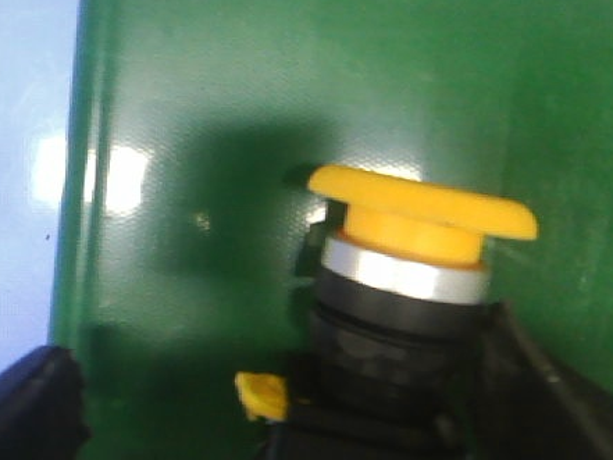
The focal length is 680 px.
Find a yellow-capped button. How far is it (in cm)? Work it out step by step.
Pixel: (432, 224)
Edge pixels: (412, 258), (428, 183)
Span in the image = √((428 - 412)² + (258 - 183)²) = 77 px
Actual span ≈ 1.3 cm
Distance from the camera = focal length × actual span / span in the image = 680 × 1.3 / 77 = 11.5 cm
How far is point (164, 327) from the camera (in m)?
0.14
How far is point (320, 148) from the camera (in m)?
0.14
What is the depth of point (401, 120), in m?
0.14
